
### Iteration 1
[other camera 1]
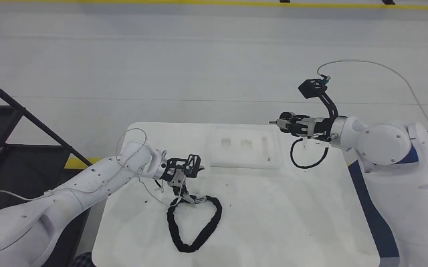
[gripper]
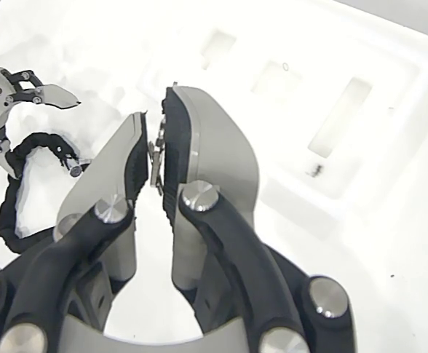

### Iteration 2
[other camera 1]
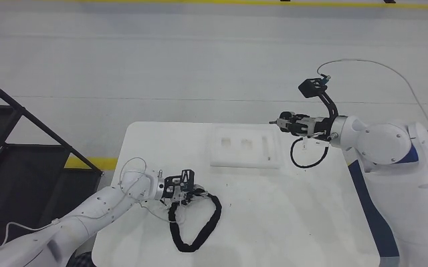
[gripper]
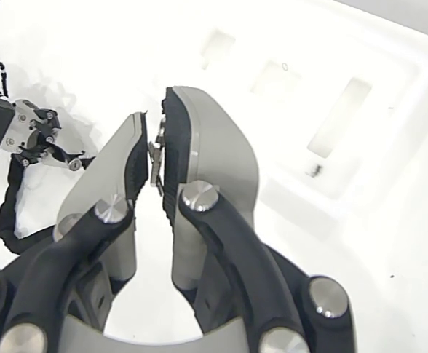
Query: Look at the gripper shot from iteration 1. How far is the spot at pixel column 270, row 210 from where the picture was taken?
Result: Around 45.6 cm
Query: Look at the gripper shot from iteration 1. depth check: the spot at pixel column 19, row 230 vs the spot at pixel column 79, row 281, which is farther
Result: The spot at pixel column 19, row 230
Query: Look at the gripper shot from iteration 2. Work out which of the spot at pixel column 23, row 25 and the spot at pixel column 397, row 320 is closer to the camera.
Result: The spot at pixel column 397, row 320
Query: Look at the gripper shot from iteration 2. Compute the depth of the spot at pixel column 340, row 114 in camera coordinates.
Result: Around 40.7 cm
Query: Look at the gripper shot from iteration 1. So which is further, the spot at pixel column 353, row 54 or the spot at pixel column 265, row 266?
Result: The spot at pixel column 353, row 54
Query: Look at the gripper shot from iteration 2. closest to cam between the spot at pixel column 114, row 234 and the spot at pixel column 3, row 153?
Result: The spot at pixel column 114, row 234
